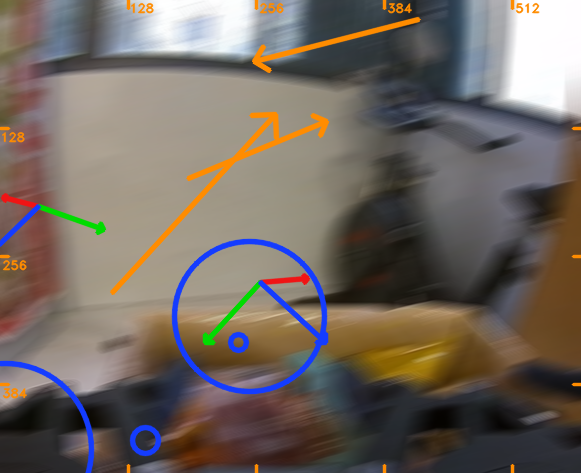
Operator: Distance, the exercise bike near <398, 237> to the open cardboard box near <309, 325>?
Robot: About 1.05m apart.
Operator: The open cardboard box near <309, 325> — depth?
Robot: Around 0.29m.
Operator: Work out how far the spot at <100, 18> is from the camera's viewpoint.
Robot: Maybe 1.20m.
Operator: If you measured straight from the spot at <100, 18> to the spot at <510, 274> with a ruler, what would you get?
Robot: It comes to 1.74m.
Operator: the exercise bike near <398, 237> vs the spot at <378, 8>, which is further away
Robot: The spot at <378, 8> is more distant.
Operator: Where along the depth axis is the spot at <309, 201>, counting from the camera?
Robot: Estimated at 1.68m.
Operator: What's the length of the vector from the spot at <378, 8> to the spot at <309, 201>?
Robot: The distance is about 1.11m.
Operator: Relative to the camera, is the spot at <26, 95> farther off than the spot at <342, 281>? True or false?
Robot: False.
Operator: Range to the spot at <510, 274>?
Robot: I'd say 0.88m.
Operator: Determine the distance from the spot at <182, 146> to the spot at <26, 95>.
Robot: Approximately 0.65m.
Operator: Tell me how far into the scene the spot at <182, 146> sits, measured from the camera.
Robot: Roughly 1.39m.
